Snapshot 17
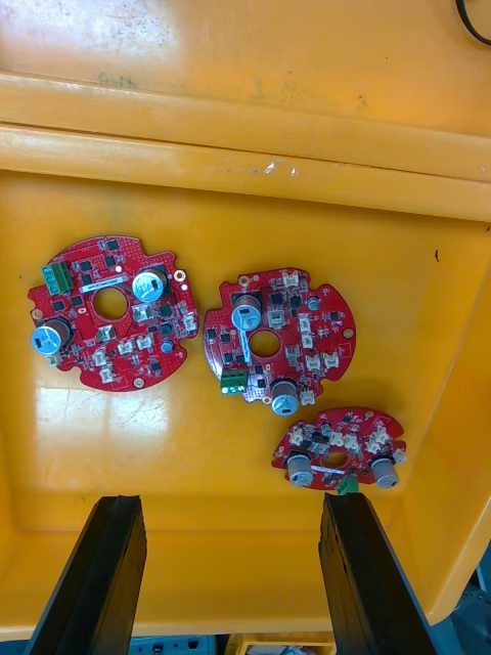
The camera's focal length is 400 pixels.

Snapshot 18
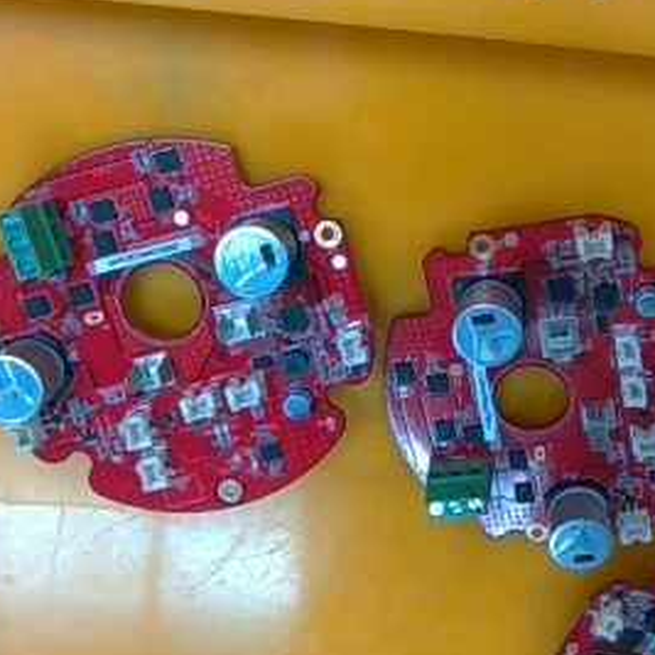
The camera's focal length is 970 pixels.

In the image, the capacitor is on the left.
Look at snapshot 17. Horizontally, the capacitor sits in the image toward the left.
